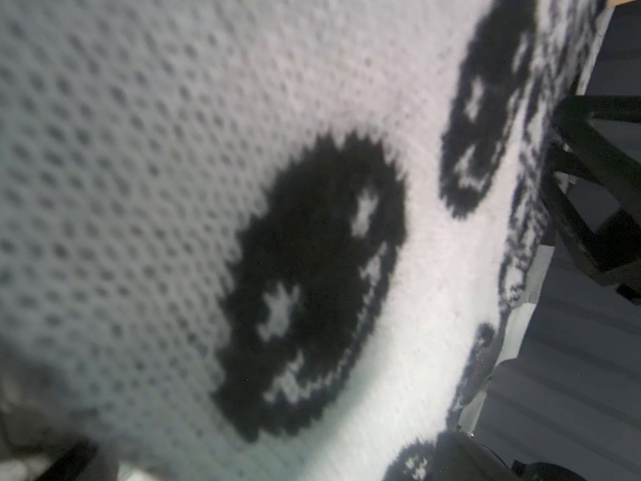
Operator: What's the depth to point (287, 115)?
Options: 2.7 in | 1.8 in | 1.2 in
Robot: 2.7 in
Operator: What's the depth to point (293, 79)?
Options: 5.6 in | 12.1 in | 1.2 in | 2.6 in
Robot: 2.6 in
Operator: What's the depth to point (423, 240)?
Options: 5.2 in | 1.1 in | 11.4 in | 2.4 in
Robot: 5.2 in
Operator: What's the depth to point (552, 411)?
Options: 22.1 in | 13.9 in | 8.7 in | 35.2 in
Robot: 22.1 in
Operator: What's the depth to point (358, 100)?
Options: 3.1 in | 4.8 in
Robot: 3.1 in
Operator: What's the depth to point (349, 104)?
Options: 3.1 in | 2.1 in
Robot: 3.1 in
